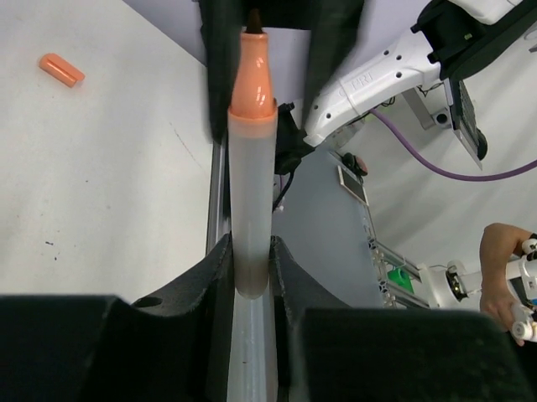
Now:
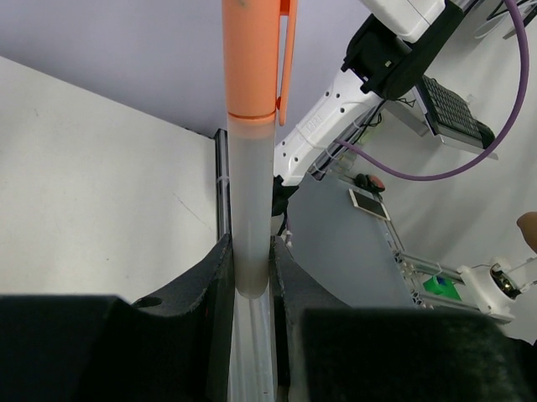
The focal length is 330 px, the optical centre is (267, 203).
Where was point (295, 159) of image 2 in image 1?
[328, 115]
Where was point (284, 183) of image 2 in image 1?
[305, 139]
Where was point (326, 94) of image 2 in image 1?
[385, 52]
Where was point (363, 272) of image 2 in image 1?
[341, 252]
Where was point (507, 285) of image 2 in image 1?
[456, 287]
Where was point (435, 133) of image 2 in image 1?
[455, 128]
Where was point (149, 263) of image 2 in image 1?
[136, 197]
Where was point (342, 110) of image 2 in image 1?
[399, 74]
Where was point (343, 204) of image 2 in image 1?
[331, 180]
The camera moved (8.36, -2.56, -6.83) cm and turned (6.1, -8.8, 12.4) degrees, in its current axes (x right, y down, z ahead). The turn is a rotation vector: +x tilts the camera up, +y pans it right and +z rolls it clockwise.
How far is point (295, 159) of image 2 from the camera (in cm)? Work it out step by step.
Same point in image 1: (328, 115)
Lens distortion: small
Corrected for the turn = (328, 115) rotated by (-6.1, 8.8, -12.4) degrees = (363, 132)
Disparity in x = 363 - 295 = 68 px
Pixels from centre = 363 - 267 = 96 px
Depth = (focal length · move right - pixels from centre · move ahead) / disparity = (330 · 8.36 - 96 · (-6.83)) / 68 = (2758.8 - (-655.68)) / 68 = 3414.48 / 68 = 50.2 cm
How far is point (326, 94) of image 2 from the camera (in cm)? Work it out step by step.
Same point in image 1: (385, 52)
Lens distortion: small
Corrected for the turn = (385, 52) rotated by (-6.1, 8.8, -12.4) degrees = (405, 58)
Disparity in x = 405 - 326 = 79 px
Pixels from centre = 405 - 267 = 138 px
Depth = (focal length · move right - pixels from centre · move ahead) / disparity = (330 · 8.36 - 138 · (-6.83)) / 79 = (2758.8 - (-942.54)) / 79 = 3701.34 / 79 = 46.9 cm
